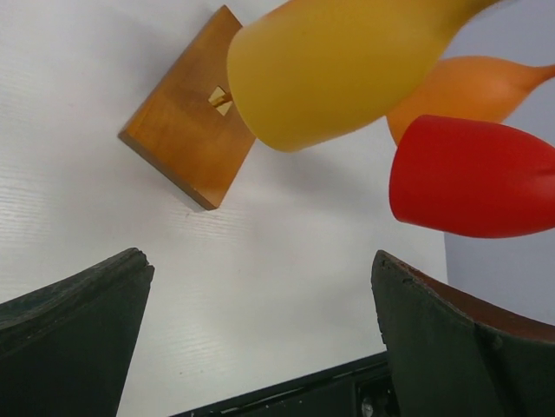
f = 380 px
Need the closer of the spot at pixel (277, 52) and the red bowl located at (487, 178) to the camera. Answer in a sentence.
Of the spot at pixel (277, 52) and the red bowl located at (487, 178), nearest the camera position is the spot at pixel (277, 52).
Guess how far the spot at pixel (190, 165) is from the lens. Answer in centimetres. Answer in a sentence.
The distance between the lens and the spot at pixel (190, 165) is 38 cm.
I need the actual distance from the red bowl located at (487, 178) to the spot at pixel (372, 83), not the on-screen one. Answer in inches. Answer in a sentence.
The vector from the red bowl located at (487, 178) to the spot at pixel (372, 83) has a length of 4 in.
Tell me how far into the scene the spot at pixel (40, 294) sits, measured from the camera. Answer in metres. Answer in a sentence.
The z-distance from the camera to the spot at pixel (40, 294) is 0.10 m.
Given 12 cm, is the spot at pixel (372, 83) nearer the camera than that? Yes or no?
no
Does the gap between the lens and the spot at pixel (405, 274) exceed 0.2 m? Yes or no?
no
